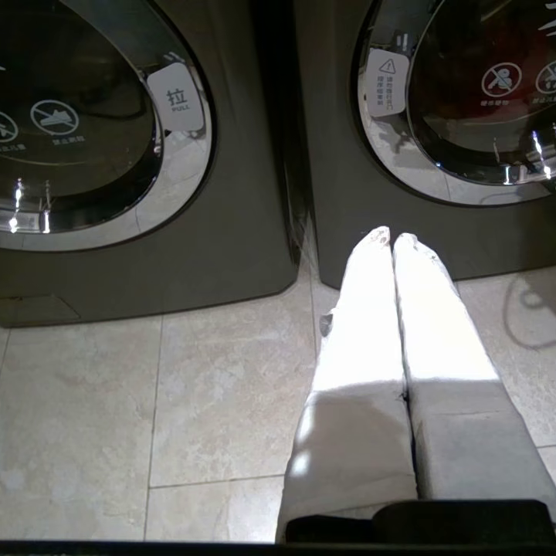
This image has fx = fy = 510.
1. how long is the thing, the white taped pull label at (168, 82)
It measures roughly 0.09 metres.
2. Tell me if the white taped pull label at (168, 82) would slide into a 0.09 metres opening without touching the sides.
yes
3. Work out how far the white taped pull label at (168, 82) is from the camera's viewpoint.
Estimated at 0.62 metres.
